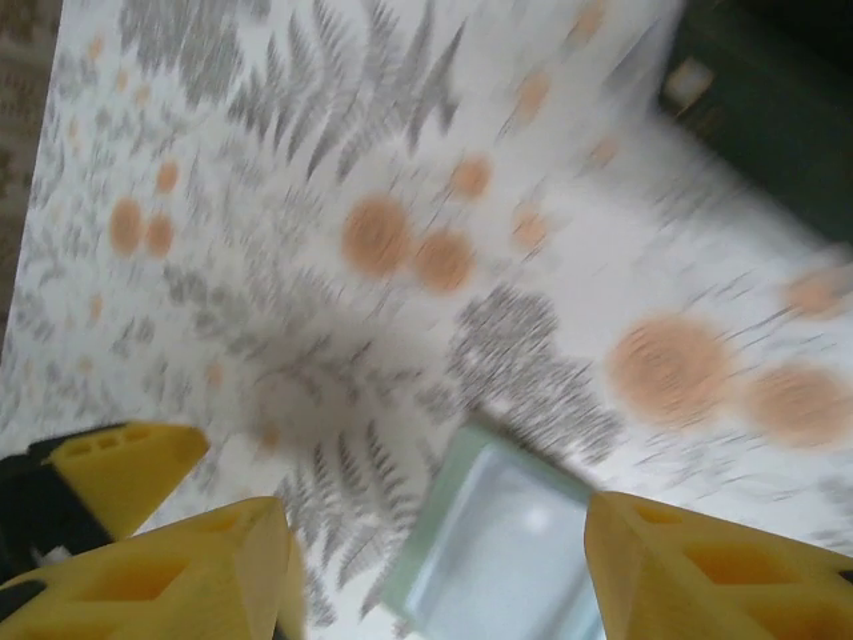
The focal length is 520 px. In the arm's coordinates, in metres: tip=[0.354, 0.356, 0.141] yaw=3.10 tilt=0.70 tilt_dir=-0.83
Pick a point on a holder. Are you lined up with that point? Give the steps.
Holder: at (512, 559)
Spot straight below the gripper: (602, 417)
Gap right in the picture ≈ -0.037 m
Gap up in the picture ≈ -0.062 m
Picture right, in the arm's axes = (cos(yaw), sin(yaw)) = (cos(3.10), sin(3.10)) = (-0.999, 0.042)
Picture up, in the arm's axes = (-sin(yaw), cos(yaw)) = (-0.042, -0.999)
Move = gap right * picture right + gap up * picture up = -0.037 * (-0.999, 0.042) + (-0.062) * (-0.042, -0.999) = (0.040, 0.060) m
Target = tip + move = (0.354, 0.356) + (0.040, 0.060) = (0.394, 0.416) m
Length of the move = sqrt(0.040^2 + 0.060^2) = 0.072 m
Lined up (within 0.02 m)? 0.072 >= 0.02, so no
